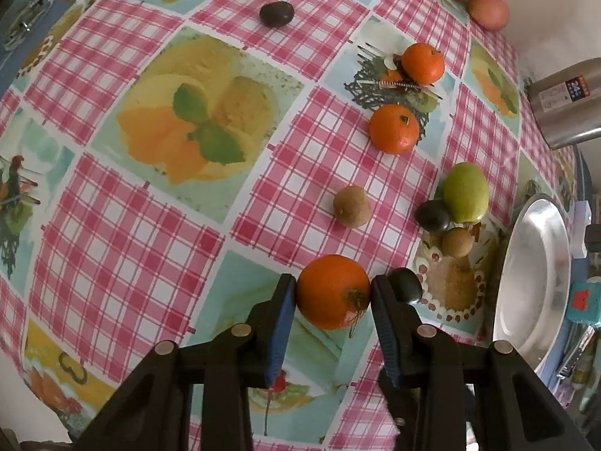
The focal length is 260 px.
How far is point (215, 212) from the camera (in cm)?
14.4
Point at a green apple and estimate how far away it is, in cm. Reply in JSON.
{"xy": [466, 192], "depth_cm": 18.0}
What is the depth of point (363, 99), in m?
0.191
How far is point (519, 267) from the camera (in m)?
0.251
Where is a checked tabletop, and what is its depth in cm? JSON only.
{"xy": [126, 235], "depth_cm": 12.1}
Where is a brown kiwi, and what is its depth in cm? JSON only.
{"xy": [352, 206], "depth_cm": 15.6}
